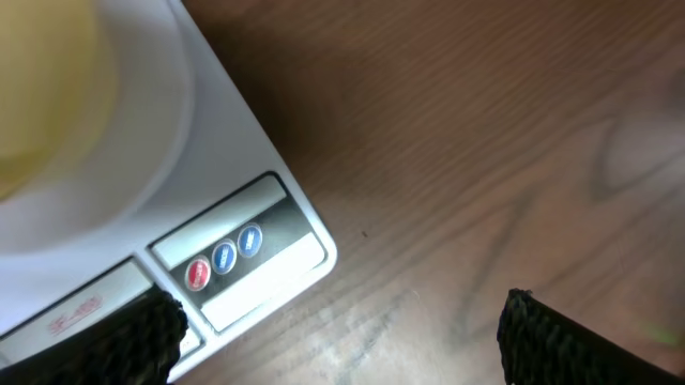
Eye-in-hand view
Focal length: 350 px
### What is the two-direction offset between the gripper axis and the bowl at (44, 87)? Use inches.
4.4 to the left and 2.0 up

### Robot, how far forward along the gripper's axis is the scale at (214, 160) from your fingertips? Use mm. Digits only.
79

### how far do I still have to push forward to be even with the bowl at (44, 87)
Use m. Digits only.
0.061

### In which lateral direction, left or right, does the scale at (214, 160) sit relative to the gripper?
left

